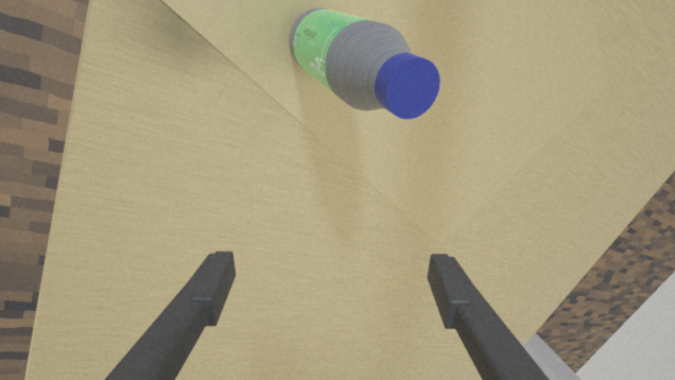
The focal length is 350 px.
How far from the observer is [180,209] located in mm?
322

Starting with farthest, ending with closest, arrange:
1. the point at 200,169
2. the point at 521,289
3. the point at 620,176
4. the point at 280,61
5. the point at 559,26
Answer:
1. the point at 521,289
2. the point at 620,176
3. the point at 559,26
4. the point at 200,169
5. the point at 280,61

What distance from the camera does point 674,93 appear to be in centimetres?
50.6

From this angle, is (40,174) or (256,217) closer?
(256,217)

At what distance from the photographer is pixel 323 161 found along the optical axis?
0.351 metres

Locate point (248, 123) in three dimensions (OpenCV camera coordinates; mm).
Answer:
(-77, -58, 305)

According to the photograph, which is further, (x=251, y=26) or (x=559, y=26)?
(x=559, y=26)

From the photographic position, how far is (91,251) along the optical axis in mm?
311

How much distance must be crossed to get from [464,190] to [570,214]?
254 millimetres

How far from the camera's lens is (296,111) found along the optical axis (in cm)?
31.3

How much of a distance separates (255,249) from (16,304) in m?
1.341

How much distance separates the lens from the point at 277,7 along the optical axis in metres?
0.266

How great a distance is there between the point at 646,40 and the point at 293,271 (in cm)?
51.5

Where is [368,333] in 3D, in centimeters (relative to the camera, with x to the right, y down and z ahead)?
(4.7, 21.8, 53.2)

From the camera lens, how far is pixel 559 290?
69.6 centimetres

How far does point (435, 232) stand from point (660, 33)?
36.9 centimetres

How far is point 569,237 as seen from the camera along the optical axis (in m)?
0.604

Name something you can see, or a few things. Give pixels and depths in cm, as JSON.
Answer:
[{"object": "bottle", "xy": [364, 63], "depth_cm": 18.3}]
